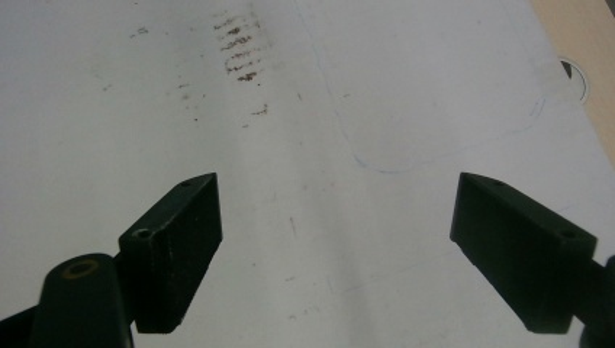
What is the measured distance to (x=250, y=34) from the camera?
0.274 m

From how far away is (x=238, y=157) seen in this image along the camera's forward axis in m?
0.255

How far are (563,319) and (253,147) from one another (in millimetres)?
219

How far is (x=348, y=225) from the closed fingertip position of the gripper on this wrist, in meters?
0.140

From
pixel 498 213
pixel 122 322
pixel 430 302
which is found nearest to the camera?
pixel 122 322

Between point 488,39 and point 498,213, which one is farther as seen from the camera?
point 488,39

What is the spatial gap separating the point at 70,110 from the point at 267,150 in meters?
0.168

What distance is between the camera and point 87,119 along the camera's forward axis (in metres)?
0.259

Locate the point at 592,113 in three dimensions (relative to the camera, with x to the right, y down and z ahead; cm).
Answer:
(26.4, -5.5, 28.9)

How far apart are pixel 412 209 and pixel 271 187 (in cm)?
11.3

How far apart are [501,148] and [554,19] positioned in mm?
160

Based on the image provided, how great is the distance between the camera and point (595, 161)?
25.8 cm

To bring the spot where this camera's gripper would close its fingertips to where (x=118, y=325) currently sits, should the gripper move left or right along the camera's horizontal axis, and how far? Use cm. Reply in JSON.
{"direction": "left", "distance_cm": 3.9}

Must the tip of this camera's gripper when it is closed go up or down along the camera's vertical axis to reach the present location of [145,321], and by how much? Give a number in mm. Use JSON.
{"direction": "down", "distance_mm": 26}

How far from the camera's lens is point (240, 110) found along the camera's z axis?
262 millimetres

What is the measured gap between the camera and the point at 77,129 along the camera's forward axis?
10.13 inches

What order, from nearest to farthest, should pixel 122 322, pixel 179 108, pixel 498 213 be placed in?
pixel 122 322 < pixel 498 213 < pixel 179 108

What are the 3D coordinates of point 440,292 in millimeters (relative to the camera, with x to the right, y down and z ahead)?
(101, 90, 238)

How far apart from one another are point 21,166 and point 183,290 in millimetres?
270

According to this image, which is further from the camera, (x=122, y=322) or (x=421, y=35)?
(x=421, y=35)

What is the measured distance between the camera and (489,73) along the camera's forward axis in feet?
0.888

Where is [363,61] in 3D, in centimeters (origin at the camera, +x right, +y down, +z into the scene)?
(4.9, -9.6, 27.1)

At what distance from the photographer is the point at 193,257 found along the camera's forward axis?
8.1cm

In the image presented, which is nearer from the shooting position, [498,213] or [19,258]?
[498,213]

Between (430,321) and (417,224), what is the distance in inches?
2.85

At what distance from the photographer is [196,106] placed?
0.859ft

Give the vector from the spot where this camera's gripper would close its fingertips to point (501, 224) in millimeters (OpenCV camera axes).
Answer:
(42, 7, -31)
